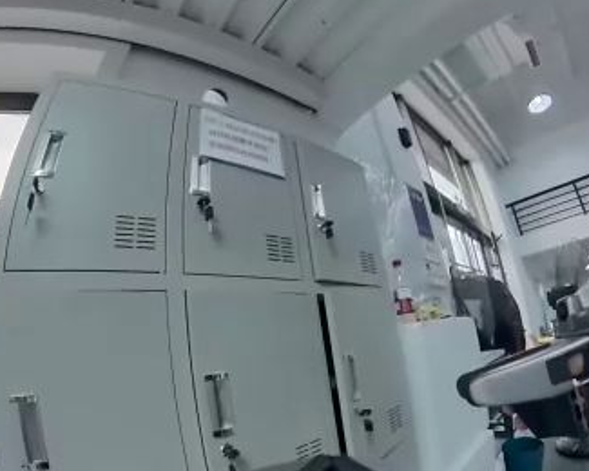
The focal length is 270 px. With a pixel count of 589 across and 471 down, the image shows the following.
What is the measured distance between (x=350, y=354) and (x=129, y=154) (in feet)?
2.043

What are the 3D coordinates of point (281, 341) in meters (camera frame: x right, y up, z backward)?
(-0.029, -0.209, -0.519)

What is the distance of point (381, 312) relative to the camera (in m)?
0.712

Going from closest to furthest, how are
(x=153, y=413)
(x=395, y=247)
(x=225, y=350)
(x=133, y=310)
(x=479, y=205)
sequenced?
(x=153, y=413) → (x=133, y=310) → (x=225, y=350) → (x=395, y=247) → (x=479, y=205)

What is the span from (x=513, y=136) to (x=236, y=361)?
724.5 centimetres

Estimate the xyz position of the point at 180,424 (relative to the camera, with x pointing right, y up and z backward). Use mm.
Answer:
(-193, -286, -352)

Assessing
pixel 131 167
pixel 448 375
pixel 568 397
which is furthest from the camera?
pixel 448 375

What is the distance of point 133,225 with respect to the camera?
468mm

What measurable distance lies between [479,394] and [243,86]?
5.771ft

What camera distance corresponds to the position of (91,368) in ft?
1.078

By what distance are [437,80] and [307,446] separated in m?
5.211

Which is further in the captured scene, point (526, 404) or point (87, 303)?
point (87, 303)

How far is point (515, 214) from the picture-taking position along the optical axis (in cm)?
502.6

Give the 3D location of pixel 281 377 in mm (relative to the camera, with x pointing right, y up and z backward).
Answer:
(-30, -271, -480)

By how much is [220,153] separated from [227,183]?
8.2 centimetres

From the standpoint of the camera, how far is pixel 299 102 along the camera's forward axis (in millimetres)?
1773

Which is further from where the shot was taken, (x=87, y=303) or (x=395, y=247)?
(x=395, y=247)

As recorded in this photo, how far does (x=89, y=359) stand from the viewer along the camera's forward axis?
33.4 centimetres

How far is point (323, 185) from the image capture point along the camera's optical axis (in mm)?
802

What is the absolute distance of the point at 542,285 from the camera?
4601mm

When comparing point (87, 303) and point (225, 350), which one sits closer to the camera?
point (87, 303)

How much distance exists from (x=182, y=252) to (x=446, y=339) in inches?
32.56

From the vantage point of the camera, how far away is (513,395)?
13.0cm
